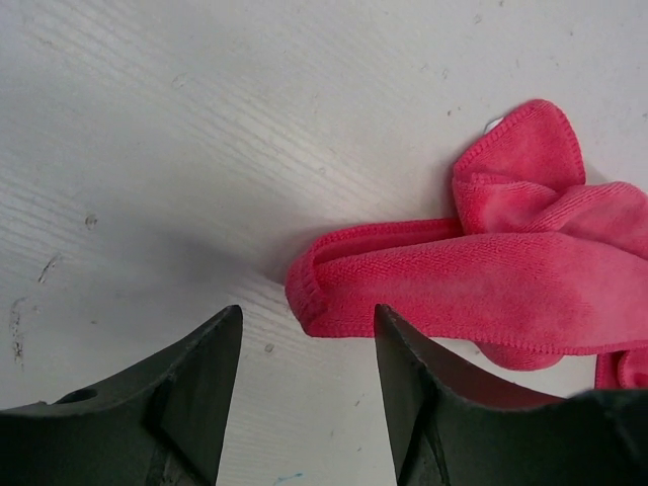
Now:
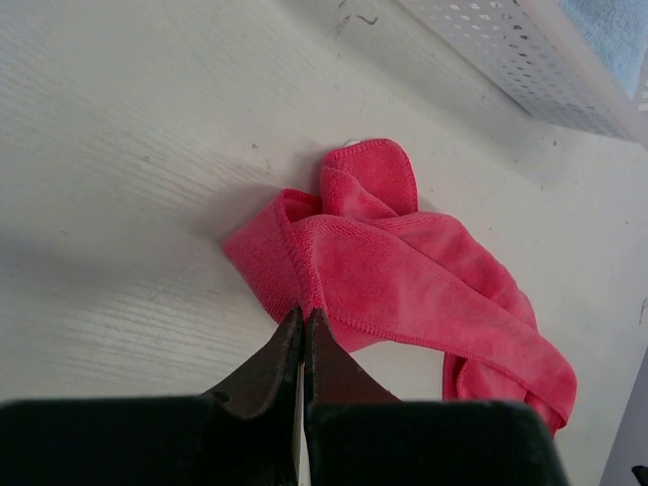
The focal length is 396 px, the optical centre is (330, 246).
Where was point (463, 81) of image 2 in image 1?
out of view
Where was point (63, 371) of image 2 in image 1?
[53, 155]
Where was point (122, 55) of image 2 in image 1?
out of view
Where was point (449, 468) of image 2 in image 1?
on the gripper
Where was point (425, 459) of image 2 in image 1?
on the gripper
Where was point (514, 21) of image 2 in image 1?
out of view
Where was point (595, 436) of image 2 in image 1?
out of view
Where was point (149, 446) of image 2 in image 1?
on the gripper
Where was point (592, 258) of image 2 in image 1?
out of view
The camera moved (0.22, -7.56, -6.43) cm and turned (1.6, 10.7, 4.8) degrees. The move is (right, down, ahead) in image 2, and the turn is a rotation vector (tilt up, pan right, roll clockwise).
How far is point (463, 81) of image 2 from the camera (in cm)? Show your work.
In image 1: out of view, so can't triangulate
Depth: about 29.7 cm
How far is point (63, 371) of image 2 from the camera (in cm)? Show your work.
In image 1: (53, 155)
Lens distortion: small
With the camera's turn undone = (53, 155) rotated by (-1.6, -10.7, -4.8) degrees = (-81, 183)
Disparity in y = 183 - 371 = -188 px
Pixels from centre = 183 - 246 = -63 px
Depth = (focal length * move down - pixels from centre * move ahead) / disparity = (396 * (-7.56) - (-63) * (-6.43)) / (-188) = (-2993.76 - 405.09) / (-188) = -3398.85 / (-188) = 18.1 cm
